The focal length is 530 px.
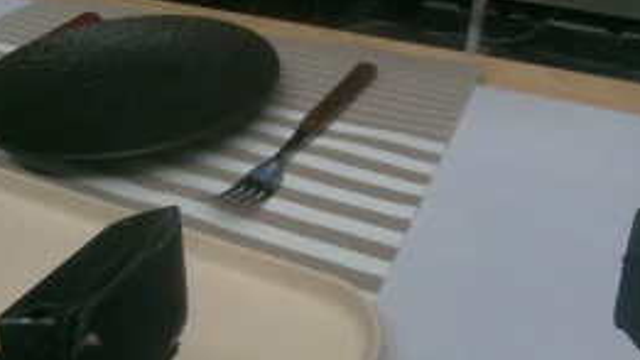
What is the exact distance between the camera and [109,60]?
0.435 metres

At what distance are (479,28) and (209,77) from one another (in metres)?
1.451

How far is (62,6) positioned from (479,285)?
502 mm

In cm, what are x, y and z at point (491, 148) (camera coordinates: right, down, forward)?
(11.3, -2.1, 34.5)

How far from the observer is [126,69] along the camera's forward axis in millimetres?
426

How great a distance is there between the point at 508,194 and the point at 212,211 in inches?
6.75

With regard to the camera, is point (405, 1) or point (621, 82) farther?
point (405, 1)

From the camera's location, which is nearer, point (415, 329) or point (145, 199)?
point (415, 329)

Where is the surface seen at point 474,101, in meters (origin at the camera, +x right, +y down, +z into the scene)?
(0.115, -0.058, 0.393)

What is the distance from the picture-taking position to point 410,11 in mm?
1787

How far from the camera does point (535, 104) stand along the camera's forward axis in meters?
0.390

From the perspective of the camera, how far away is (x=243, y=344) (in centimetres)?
23.0

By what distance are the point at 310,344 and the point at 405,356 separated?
0.137 feet

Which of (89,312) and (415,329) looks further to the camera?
(415,329)

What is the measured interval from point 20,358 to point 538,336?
0.220 meters

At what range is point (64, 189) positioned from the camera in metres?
0.299

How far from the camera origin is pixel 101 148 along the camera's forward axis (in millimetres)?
322

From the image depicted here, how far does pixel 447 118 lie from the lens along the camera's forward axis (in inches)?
14.65

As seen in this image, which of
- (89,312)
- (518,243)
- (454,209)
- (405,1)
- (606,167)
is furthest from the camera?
(405,1)

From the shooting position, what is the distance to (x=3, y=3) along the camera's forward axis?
1.854ft

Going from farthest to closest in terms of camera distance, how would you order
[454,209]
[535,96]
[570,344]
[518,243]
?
[535,96] → [454,209] → [518,243] → [570,344]

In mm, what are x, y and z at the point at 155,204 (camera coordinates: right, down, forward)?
(-93, 14, 308)

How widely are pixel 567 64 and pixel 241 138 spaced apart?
1707 millimetres
